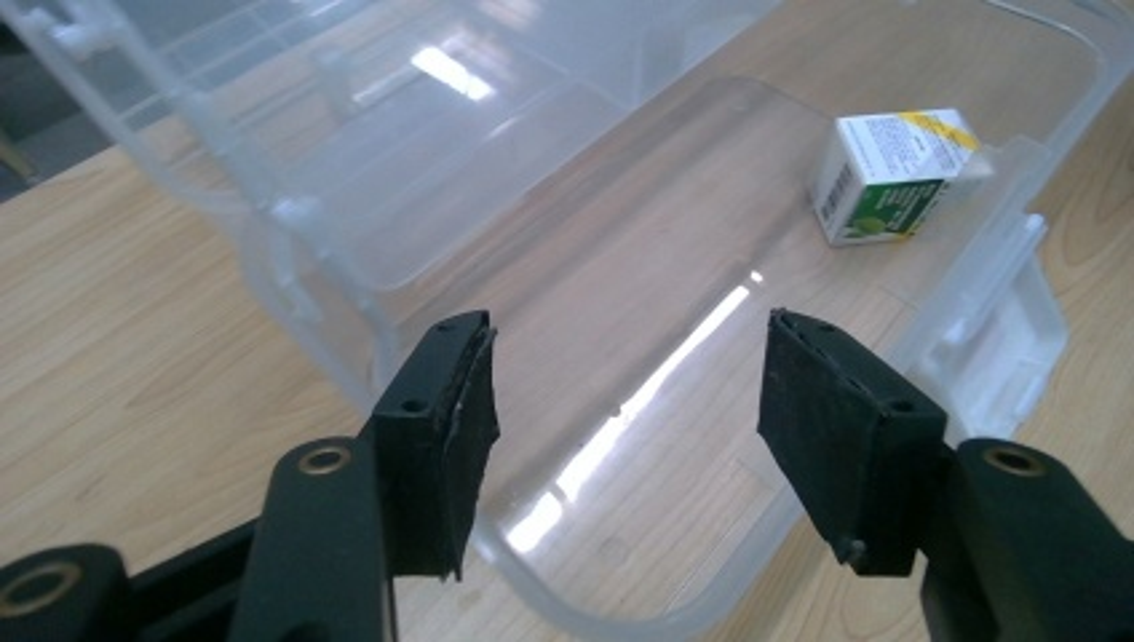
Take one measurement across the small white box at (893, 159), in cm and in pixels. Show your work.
Real span ~ 6.0 cm
Edge pixels: (889, 113), (900, 235)
Apparent span = sqrt((900 - 889)**2 + (235 - 113)**2) = 122 px
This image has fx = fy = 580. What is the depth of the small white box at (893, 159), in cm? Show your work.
Distance from the camera = focal length * real span / apparent span = 580 * 6.0 / 122 = 28.5 cm
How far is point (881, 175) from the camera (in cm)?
26.4
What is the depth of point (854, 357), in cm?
8.2
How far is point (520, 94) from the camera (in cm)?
37.3
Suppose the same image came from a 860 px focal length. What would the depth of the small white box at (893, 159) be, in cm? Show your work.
Distance from the camera = focal length * real span / apparent span = 860 * 6.0 / 122 = 42.3 cm
